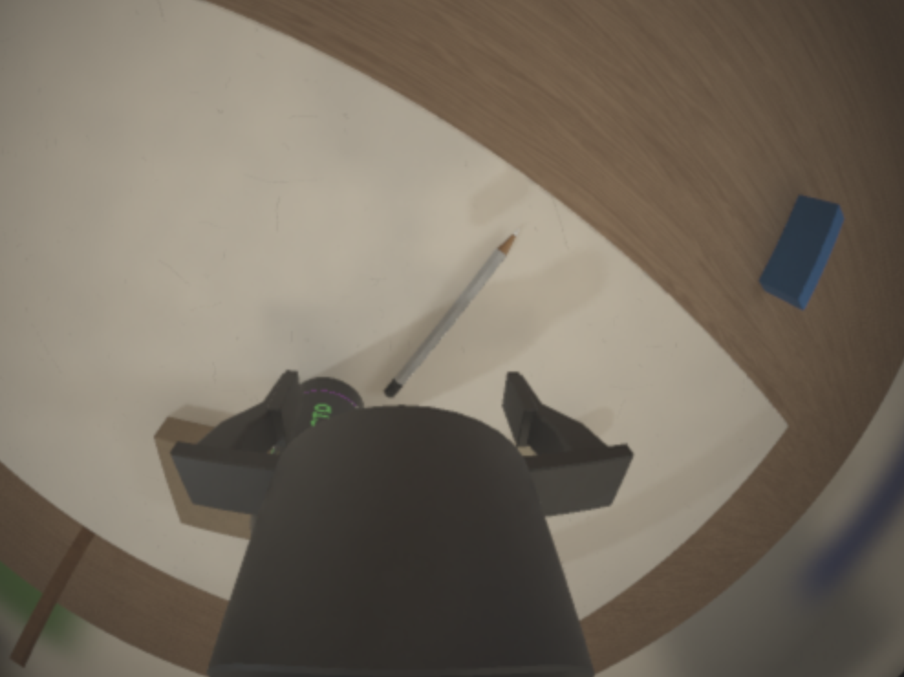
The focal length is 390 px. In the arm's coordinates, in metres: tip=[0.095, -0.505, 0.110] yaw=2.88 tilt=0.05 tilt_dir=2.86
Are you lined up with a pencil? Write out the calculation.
Pencil: at (451, 317)
Spot straight below the gripper: (395, 305)
Gap right in the picture ≈ 0.029 m
Gap up in the picture ≈ -0.005 m
Picture right, in the arm's axes = (cos(yaw), sin(yaw)) = (cos(2.88), sin(2.88)) = (-0.966, 0.259)
Picture up, in the arm's axes = (-sin(yaw), cos(yaw)) = (-0.259, -0.966)
Move = gap right × picture right + gap up × picture up = 0.029 × (-0.966, 0.259) + (-0.005) × (-0.259, -0.966) = (-0.027, 0.012) m
Goal = tip + move = (0.095, -0.505) + (-0.027, 0.012) = (0.068, -0.493) m
Length of the move = √((-0.027)² + 0.012²) = 0.030 m
Lined up (within 0.02 m)? 0.030 ≥ 0.02, so no
